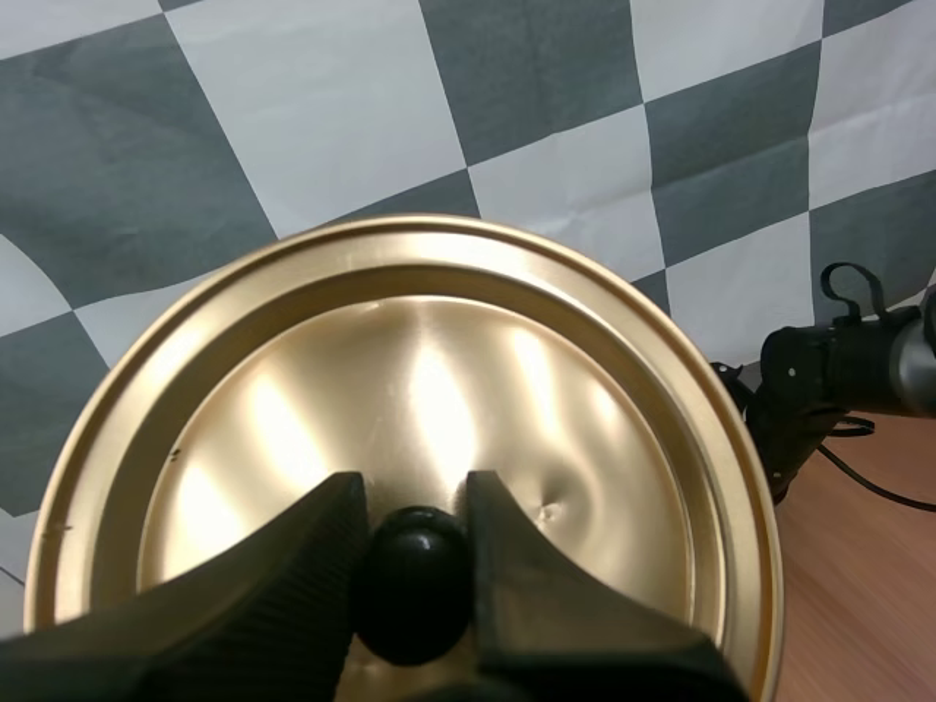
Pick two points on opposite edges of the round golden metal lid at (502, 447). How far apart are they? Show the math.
Real size ≈ 16.0 cm
Edge pixels: (86, 407), (759, 473)
Size in pixels = sqrt((759 - 86)^2 + (473 - 407)^2) = 676 px
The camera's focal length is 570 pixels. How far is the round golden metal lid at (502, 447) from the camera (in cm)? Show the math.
Distance = focal length * real size / size in pixels = 570 * 16.0 / 676 = 13.5 cm
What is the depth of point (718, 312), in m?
0.59
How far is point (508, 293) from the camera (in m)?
0.15
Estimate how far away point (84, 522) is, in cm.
13.0
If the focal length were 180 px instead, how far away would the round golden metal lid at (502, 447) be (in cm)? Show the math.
Distance = focal length * real size / size in pixels = 180 * 16.0 / 676 = 4.3 cm
